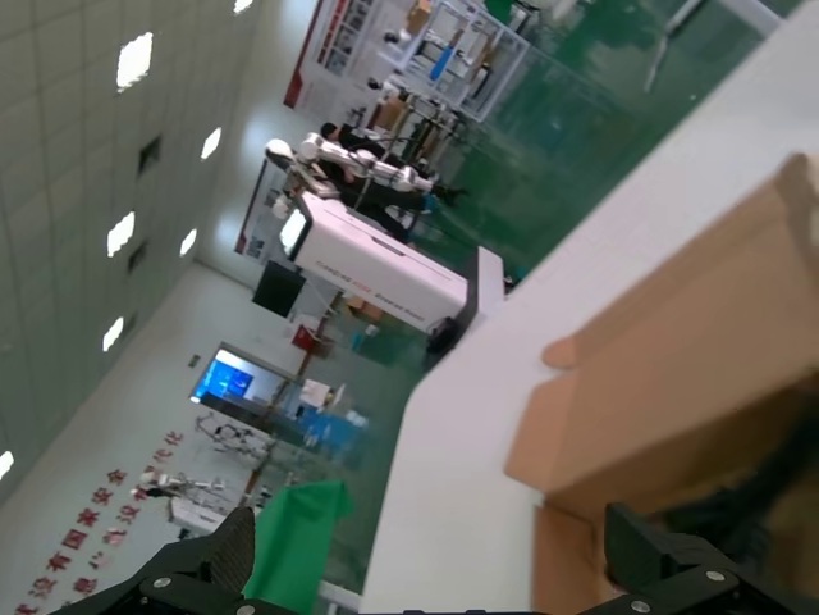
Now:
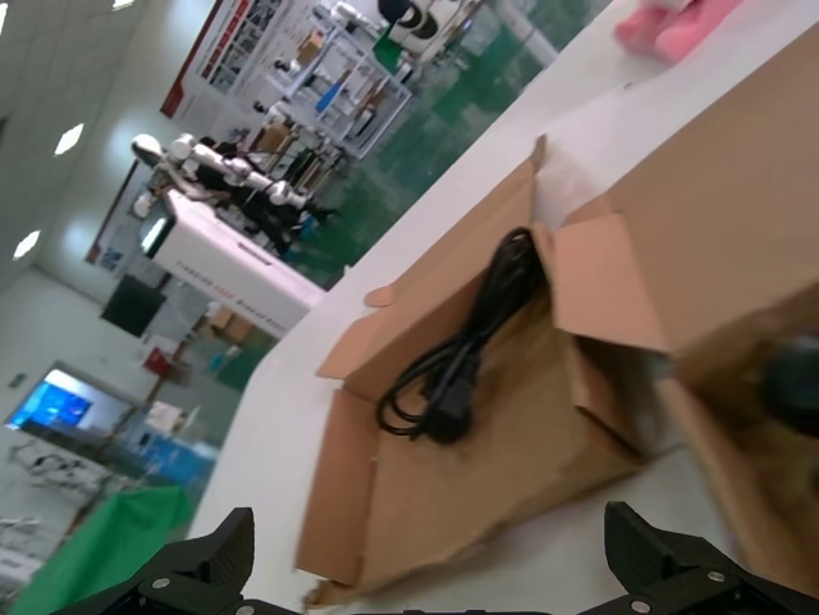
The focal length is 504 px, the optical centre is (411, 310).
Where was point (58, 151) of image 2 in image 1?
[203, 156]
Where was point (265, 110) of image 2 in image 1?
[379, 86]
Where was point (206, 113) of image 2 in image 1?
[324, 98]
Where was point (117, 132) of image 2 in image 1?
[248, 130]
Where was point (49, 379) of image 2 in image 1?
[217, 358]
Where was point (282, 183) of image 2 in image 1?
[407, 169]
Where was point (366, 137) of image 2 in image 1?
[484, 98]
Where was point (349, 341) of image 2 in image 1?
[537, 424]
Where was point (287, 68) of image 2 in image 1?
[396, 39]
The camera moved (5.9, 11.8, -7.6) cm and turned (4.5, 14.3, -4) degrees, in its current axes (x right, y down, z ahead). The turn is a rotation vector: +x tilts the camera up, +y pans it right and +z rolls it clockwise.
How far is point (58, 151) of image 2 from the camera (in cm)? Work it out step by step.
In image 1: (203, 156)
Lens distortion: small
Without the rotation = (203, 156) rotated by (-4.5, -14.3, 4) degrees = (55, 159)
Parallax in y = 159 - 151 = 8 px, too small to triangulate
Depth by eye ≈ 607.5 cm
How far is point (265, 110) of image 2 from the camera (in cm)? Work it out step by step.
In image 1: (379, 86)
Lens distortion: small
Without the rotation = (379, 86) rotated by (-4.5, -14.3, 4) degrees = (266, 117)
Parallax in y = 117 - 110 = 7 px, too small to triangulate
Depth by eye ≈ 637.5 cm
